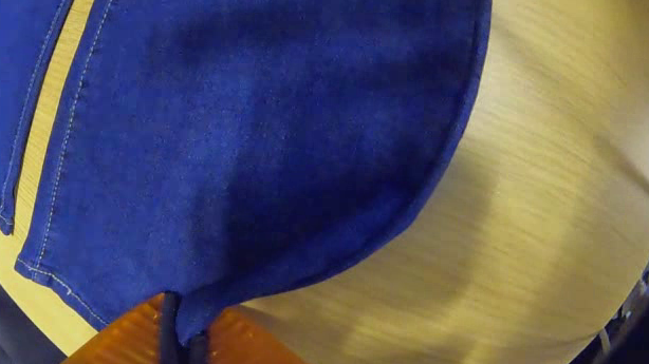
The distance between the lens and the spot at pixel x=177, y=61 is 12.9 cm.
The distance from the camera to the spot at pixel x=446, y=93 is 10.7 cm.
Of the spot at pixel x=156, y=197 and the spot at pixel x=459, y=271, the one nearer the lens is the spot at pixel x=459, y=271.
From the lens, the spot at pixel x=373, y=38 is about 11.0 cm away.
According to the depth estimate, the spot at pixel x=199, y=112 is 12.8 cm from the camera.
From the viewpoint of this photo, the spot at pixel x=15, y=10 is 16.0 cm away.
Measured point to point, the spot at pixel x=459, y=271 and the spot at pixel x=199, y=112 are 12.5 cm apart.
